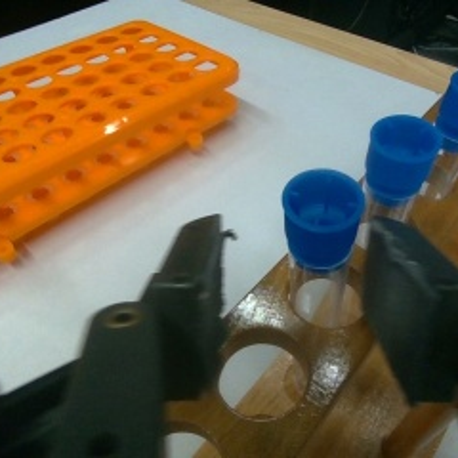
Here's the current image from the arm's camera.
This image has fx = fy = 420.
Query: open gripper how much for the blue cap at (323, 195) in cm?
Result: 1.2 cm
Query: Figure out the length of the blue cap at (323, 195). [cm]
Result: 1.8 cm
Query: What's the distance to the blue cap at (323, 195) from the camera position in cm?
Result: 7.3 cm
